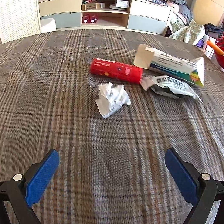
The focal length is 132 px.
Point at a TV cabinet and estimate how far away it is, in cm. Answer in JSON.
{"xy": [104, 12], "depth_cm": 118.4}
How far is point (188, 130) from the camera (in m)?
0.190
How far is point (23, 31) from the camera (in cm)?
57.3
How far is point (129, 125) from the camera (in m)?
0.184
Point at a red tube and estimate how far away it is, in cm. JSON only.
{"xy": [116, 71], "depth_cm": 21.9}
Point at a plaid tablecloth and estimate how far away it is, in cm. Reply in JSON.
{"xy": [49, 82], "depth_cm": 21.5}
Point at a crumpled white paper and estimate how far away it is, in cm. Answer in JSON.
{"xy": [112, 100], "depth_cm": 16.9}
